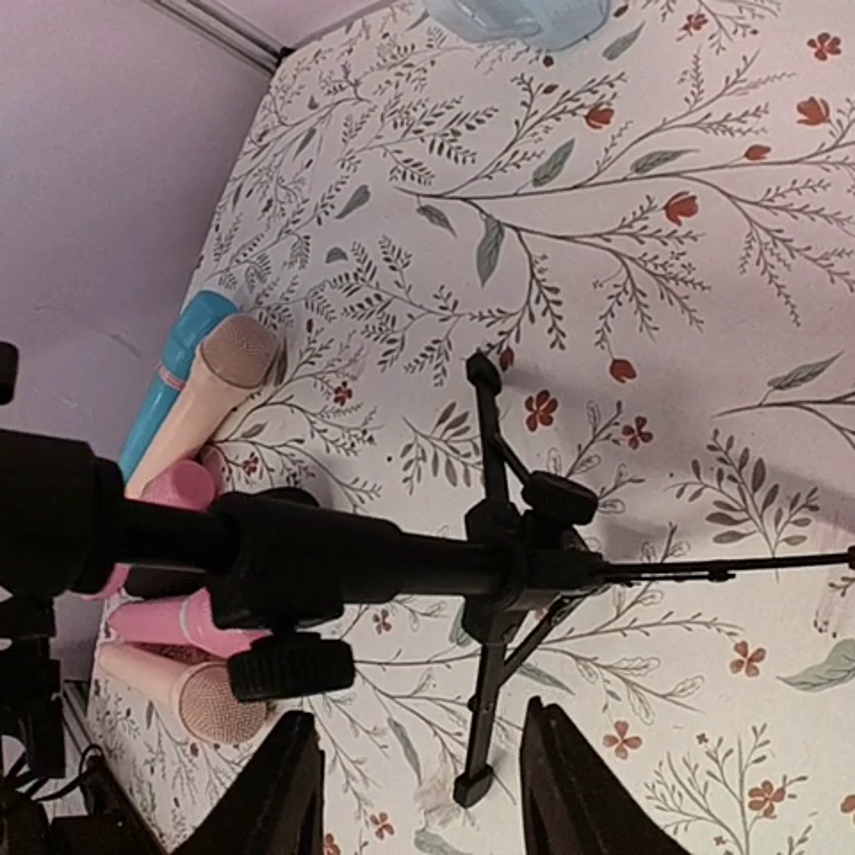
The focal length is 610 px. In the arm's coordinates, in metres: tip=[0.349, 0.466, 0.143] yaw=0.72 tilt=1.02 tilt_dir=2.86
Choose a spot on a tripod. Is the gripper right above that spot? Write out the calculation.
Tripod: at (27, 515)
Where the gripper would land: (672, 670)
Offset right in the image ≈ -0.012 m
Offset up in the image ≈ 0.029 m
Image right, in the arm's axes = (cos(yaw), sin(yaw)) = (cos(0.72), sin(0.72)) = (0.752, 0.659)
Image up, in the arm's axes = (-sin(yaw), cos(yaw)) = (-0.659, 0.752)
Move = offset right · image right + offset up · image up = -0.012 · (0.752, 0.659) + 0.029 · (-0.659, 0.752) = (-0.028, 0.014) m
Target = tip + move = (0.349, 0.466) + (-0.028, 0.014) = (0.321, 0.480) m
Length of the move = √((-0.028)² + 0.014²) = 0.031 m
Lined up (within 0.02 m)? 0.031 ≥ 0.02, so no
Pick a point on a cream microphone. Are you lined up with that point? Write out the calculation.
Cream microphone: at (234, 360)
Where the gripper would land: (672, 670)
Offset right in the image ≈ -0.226 m
Offset up in the image ≈ 0.181 m
Image right, in the arm's axes = (cos(yaw), sin(yaw)) = (cos(0.72), sin(0.72)) = (0.752, 0.659)
Image up, in the arm's axes = (-sin(yaw), cos(yaw)) = (-0.659, 0.752)
Move = offset right · image right + offset up · image up = -0.226 · (0.752, 0.659) + 0.181 · (-0.659, 0.752) = (-0.289, -0.013) m
Target = tip + move = (0.349, 0.466) + (-0.289, -0.013) = (0.060, 0.453) m
Length of the move = √((-0.289)² + (-0.013)²) = 0.289 m
Lined up (within 0.02 m)? 0.289 ≥ 0.02, so no
